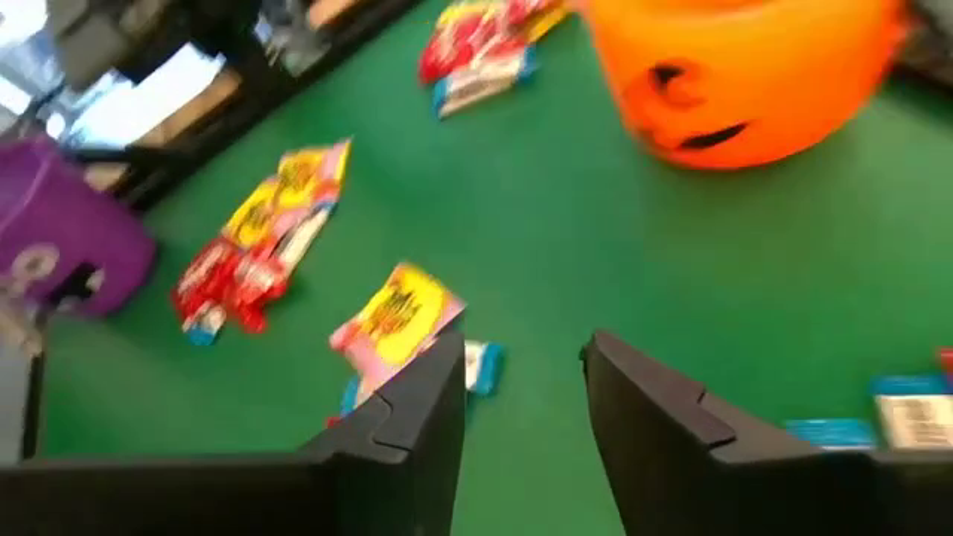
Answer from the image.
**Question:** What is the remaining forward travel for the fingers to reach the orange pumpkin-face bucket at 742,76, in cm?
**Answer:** 15.4 cm.

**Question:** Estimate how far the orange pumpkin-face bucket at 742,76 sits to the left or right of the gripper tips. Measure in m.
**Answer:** Right by 0.114 m.

